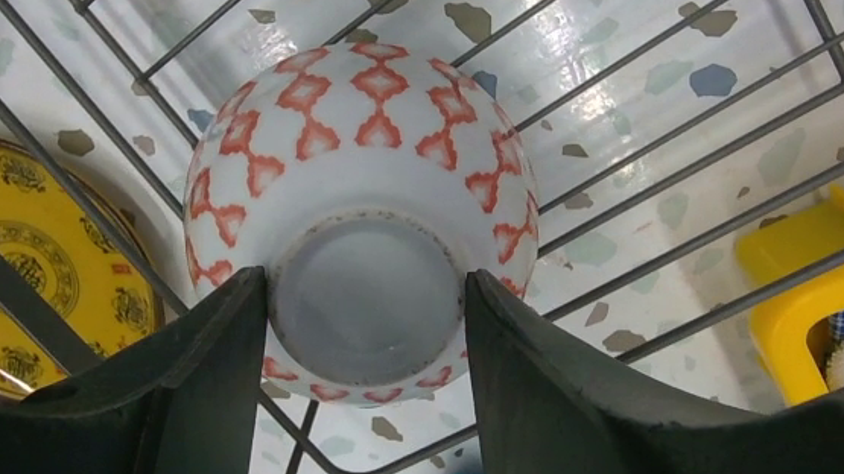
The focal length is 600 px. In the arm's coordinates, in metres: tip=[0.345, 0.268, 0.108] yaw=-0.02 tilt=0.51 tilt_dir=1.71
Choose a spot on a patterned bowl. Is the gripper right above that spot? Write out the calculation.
Patterned bowl: pixel (339, 164)
Going straight down, the gripper lands at: (365, 280)
Gap right in the picture ≈ -0.008 m
Gap up in the picture ≈ 0.028 m
Picture right, in the arm's axes = (cos(yaw), sin(yaw)) = (cos(-0.02), sin(-0.02)) = (1.000, -0.020)
Picture up, in the arm's axes = (-sin(yaw), cos(yaw)) = (0.020, 1.000)
Move = gap right × picture right + gap up × picture up = -0.008 × (1.000, -0.020) + 0.028 × (0.020, 1.000) = (-0.007, 0.028) m
Target = tip + move = (0.345, 0.268) + (-0.007, 0.028) = (0.338, 0.296) m
Length of the move = √((-0.007)² + 0.028²) = 0.029 m
Lined up (within 0.02 m)? 0.029 ≥ 0.02, so no
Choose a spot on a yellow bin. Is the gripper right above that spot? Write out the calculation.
Yellow bin: pixel (790, 327)
Going straight down, the gripper lands at: (365, 280)
Gap right in the picture ≈ 0.126 m
Gap up in the picture ≈ -0.026 m
Picture right, in the arm's axes = (cos(yaw), sin(yaw)) = (cos(-0.02), sin(-0.02)) = (1.000, -0.020)
Picture up, in the arm's axes = (-sin(yaw), cos(yaw)) = (0.020, 1.000)
Move = gap right × picture right + gap up × picture up = 0.126 × (1.000, -0.020) + (-0.026) × (0.020, 1.000) = (0.125, -0.029) m
Target = tip + move = (0.345, 0.268) + (0.125, -0.029) = (0.470, 0.239) m
Length of the move = √(0.125² + (-0.029)²) = 0.128 m
Lined up (within 0.02 m)? 0.128 ≥ 0.02, so no
